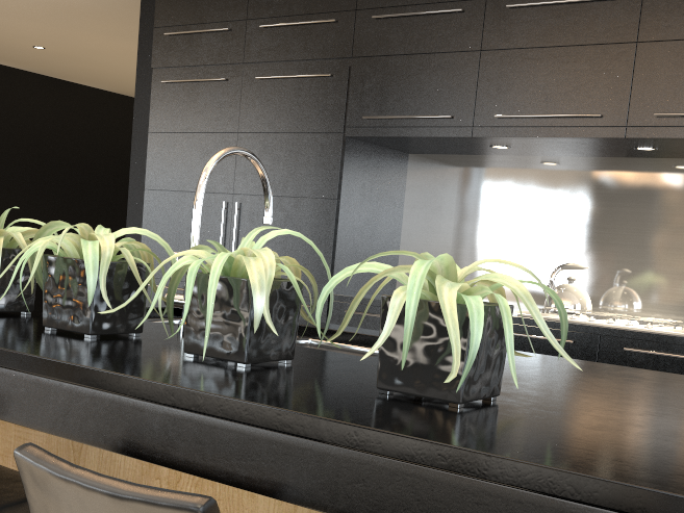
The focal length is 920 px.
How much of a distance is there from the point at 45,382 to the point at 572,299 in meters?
3.30

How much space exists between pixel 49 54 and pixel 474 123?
5.05 meters

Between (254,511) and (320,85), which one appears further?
(320,85)

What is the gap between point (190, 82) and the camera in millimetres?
5443

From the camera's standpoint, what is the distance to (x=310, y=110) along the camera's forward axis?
4970 millimetres

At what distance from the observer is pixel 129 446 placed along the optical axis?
4.31 feet

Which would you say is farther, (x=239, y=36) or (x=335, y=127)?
(x=239, y=36)

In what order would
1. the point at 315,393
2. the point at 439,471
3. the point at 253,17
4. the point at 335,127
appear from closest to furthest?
the point at 439,471, the point at 315,393, the point at 335,127, the point at 253,17

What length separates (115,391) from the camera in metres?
1.33

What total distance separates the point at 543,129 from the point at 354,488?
3.39 metres

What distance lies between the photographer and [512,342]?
1.26 metres

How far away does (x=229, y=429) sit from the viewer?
3.98 feet

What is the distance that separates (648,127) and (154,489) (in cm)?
337

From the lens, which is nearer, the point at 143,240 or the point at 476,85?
the point at 476,85

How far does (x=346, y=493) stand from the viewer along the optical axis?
111 cm

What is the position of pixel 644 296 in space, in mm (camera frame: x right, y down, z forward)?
(1508, 203, 4664)

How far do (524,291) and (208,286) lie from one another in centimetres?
50

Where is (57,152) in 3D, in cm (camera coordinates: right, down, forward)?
(-293, -107, 951)

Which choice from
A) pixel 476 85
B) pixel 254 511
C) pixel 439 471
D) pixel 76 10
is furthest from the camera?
pixel 76 10

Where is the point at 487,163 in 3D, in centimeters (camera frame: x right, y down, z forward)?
(79, -50, 515)

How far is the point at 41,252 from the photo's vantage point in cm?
171

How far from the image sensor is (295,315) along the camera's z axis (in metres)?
1.61

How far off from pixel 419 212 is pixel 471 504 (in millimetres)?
4397
